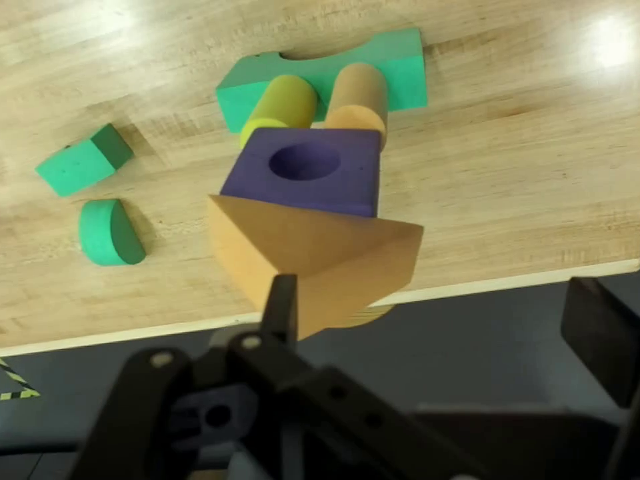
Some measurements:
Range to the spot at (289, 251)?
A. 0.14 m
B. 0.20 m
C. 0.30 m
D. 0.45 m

B

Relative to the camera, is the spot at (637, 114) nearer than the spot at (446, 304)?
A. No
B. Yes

B

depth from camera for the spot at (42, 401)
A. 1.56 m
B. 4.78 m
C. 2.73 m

C

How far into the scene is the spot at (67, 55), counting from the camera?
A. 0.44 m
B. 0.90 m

A

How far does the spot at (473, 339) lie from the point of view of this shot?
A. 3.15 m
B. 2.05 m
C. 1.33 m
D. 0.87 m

B

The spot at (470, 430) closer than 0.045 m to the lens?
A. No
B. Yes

A

